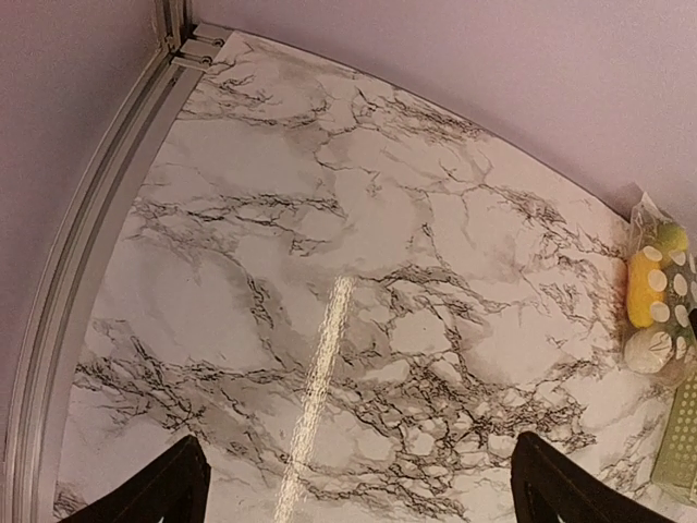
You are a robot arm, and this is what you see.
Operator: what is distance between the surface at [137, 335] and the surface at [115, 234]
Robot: 84 millimetres
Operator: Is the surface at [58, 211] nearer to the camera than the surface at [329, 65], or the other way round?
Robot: the surface at [58, 211]
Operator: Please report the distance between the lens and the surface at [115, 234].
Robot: 254 millimetres
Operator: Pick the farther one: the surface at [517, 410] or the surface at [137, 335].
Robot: the surface at [517, 410]
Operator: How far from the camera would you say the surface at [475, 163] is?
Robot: 369 millimetres
